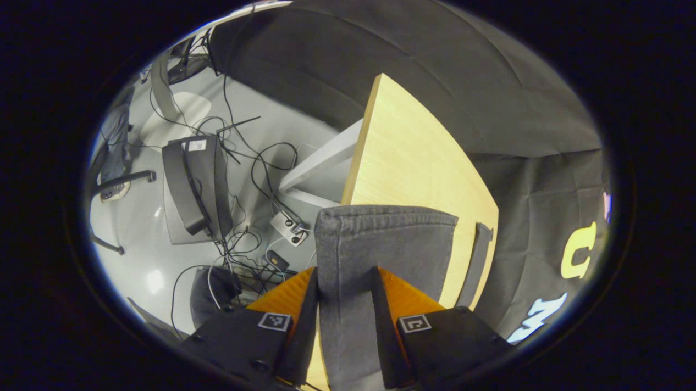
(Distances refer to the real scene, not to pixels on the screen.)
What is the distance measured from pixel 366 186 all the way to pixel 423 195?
95 mm

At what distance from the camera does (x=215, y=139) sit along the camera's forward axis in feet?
1.195

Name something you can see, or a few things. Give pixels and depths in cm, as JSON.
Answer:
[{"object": "grey jeans", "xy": [381, 239], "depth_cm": 14.7}, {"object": "narrow dark strip", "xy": [475, 261], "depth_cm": 32.8}, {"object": "table", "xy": [403, 157], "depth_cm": 19.3}, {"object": "white power strip", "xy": [289, 227], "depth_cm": 79.2}]

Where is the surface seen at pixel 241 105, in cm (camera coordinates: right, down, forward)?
(-60.4, -58.5, 73.4)

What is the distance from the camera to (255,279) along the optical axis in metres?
0.658

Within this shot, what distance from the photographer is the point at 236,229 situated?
67.8cm

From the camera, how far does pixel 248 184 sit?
0.744 metres

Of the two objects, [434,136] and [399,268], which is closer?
[399,268]

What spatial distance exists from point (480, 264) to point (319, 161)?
21.01 inches

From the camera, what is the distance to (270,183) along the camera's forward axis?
2.666ft

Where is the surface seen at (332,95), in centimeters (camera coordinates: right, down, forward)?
(-8.1, -61.0, 80.3)

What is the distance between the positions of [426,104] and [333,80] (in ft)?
1.574

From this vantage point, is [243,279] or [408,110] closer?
[408,110]

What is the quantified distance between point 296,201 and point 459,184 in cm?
75.2

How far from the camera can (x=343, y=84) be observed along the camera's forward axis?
705mm

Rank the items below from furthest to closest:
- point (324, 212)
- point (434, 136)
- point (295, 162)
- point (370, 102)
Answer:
point (295, 162) > point (434, 136) > point (370, 102) > point (324, 212)

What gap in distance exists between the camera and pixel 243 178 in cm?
73.1

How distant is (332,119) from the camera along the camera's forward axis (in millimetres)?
1020
